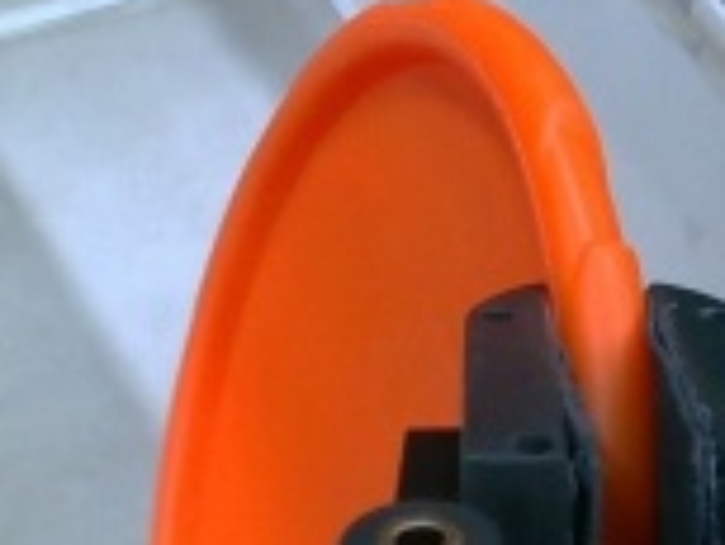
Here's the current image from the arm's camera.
**Question:** does point (253, 305) sit closer to the lens than point (689, 433) does
a. Yes
b. No
**Answer:** b

**Question:** Looking at this photo, what's the depth of point (362, 329)?
a. 371 millimeters
b. 206 millimeters
**Answer:** b

**Question:** Let me know the depth of point (424, 471).
a. 171 millimeters
b. 90 millimeters
**Answer:** b

**Question:** Between point (315, 428) and point (703, 523), what's closest to the camera?
a. point (315, 428)
b. point (703, 523)
**Answer:** b

**Question:** How far is point (324, 490) from me, looking through this camera?
a. 214 millimeters
b. 101 millimeters
c. 456 millimeters
d. 47 millimeters
**Answer:** a

**Question:** Could you tell me how far apart point (424, 471) and point (689, 433) really are?
a. 11 millimeters
b. 24 millimeters
**Answer:** b

